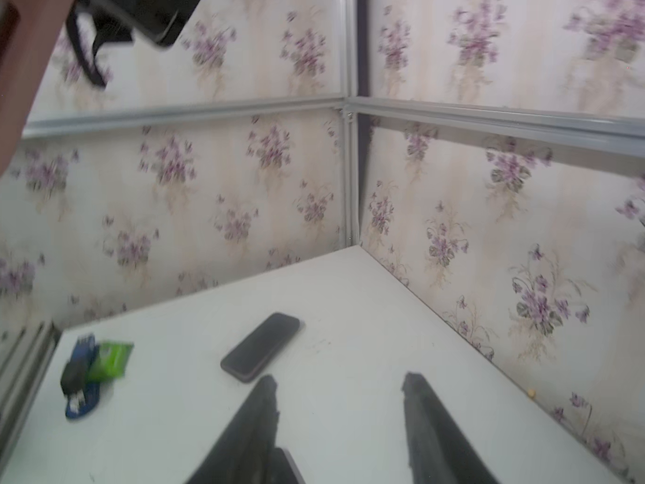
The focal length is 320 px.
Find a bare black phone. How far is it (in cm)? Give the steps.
Position in the image: (261, 345)
Opposite edges: (231, 374), (293, 317)
Apparent span = √((293 - 231)² + (374 - 317)²) = 84 px
Actual span ≈ 15.0 cm
Depth = focal length × actual span / apparent span = 320 × 15.0 / 84 = 57.1 cm
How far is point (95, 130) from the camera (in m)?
0.626
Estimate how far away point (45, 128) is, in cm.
56.4
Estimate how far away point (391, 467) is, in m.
0.399
